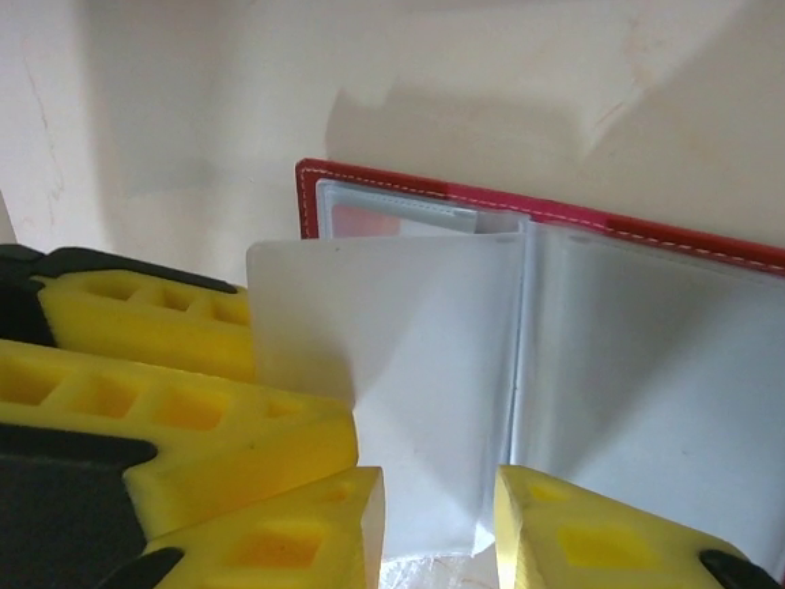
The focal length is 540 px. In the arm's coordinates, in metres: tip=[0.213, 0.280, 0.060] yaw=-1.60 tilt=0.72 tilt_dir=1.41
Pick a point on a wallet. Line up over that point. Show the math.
Wallet: at (675, 370)
Where the gripper would land: (557, 400)
Error right in the image ~ 0.024 m
Error up in the image ~ 0.017 m
Image right, in the arm's axes = (cos(yaw), sin(yaw)) = (cos(-1.60), sin(-1.60)) = (-0.029, -1.000)
Image up, in the arm's axes = (-sin(yaw), cos(yaw)) = (1.000, -0.029)
Move = error right * image right + error up * image up = 0.024 * (-0.029, -1.000) + 0.017 * (1.000, -0.029) = (0.016, -0.024) m
Target = tip + move = (0.213, 0.280) + (0.016, -0.024) = (0.229, 0.256) m
Distance to move = sqrt(0.016**2 + (-0.024)**2) = 0.029 m
Lined up to begin with (within 0.02 m)? 0.029 >= 0.02, so no
